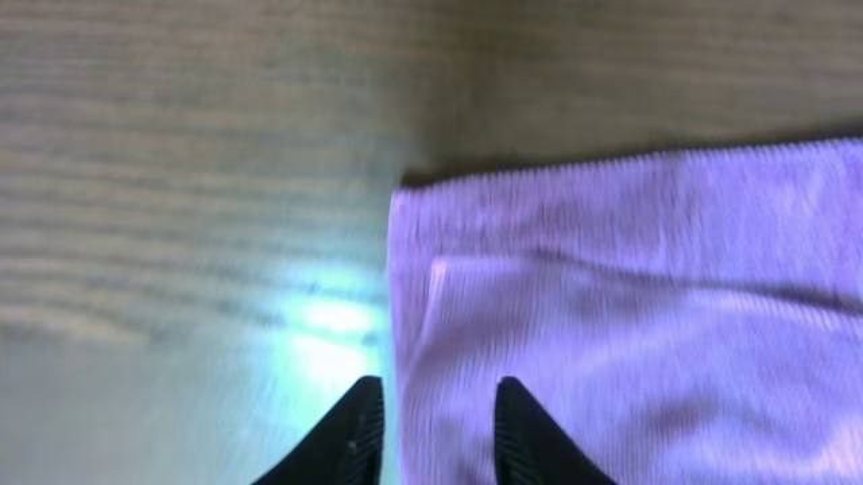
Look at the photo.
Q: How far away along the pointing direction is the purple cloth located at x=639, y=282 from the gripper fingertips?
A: 78 millimetres
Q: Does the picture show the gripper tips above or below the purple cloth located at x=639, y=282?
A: Below
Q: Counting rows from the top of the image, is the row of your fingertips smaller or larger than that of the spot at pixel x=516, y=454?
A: Smaller
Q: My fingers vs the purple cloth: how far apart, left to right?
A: Right by 82 millimetres
